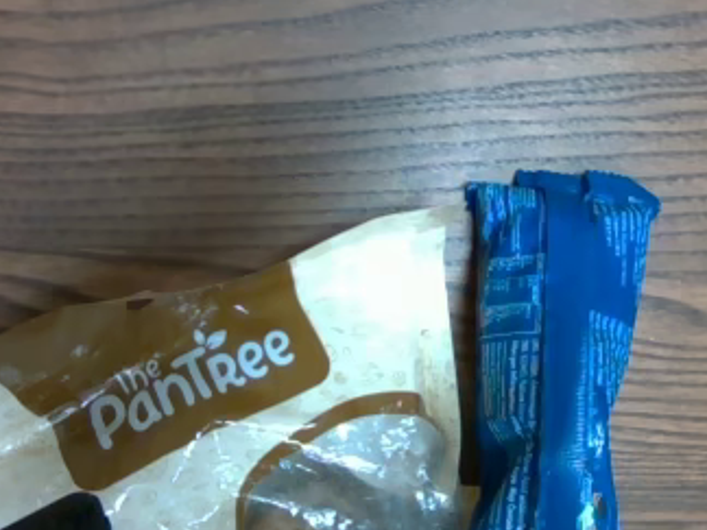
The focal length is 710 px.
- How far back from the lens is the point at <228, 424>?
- Maybe 19.2cm.
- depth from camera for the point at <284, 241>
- I'd say 22.9cm.
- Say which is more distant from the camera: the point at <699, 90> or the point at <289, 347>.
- the point at <699, 90>
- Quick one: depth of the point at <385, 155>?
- 22.8cm.
